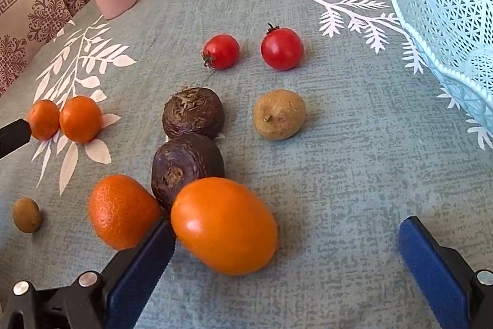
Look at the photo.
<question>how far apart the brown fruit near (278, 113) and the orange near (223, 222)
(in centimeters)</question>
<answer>6.4 cm</answer>
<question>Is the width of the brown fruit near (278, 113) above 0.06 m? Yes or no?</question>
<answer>No</answer>
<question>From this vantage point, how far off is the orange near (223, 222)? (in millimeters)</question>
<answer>94 mm</answer>
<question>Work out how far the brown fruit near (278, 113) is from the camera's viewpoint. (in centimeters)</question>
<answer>13.8 cm</answer>
